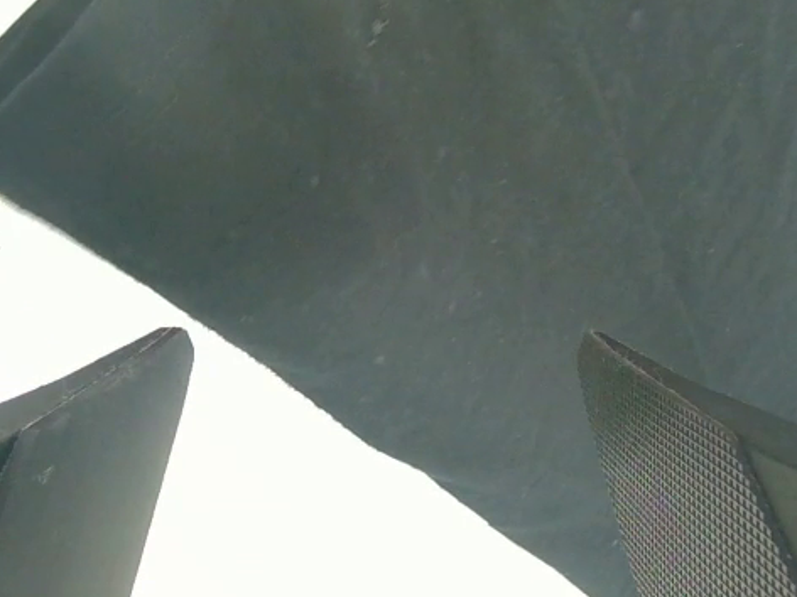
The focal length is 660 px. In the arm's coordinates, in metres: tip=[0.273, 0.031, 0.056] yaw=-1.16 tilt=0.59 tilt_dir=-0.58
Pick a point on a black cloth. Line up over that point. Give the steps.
Black cloth: at (422, 117)
Where the gripper would land: (304, 254)
Error right in the picture ≈ 0.036 m
Error up in the picture ≈ 0.033 m
Picture right, in the arm's axes = (cos(yaw), sin(yaw)) = (cos(-1.16), sin(-1.16)) = (0.399, -0.917)
Picture up, in the arm's axes = (-sin(yaw), cos(yaw)) = (0.917, 0.399)
Move = error right × picture right + error up × picture up = 0.036 × (0.399, -0.917) + 0.033 × (0.917, 0.399) = (0.045, -0.020) m
New position = tip + move = (0.273, 0.031) + (0.045, -0.020) = (0.318, 0.011) m
Length of the move = √(0.045² + (-0.020)²) = 0.049 m
Lined up to begin with (within 0.02 m)? 0.049 ≥ 0.02, so no
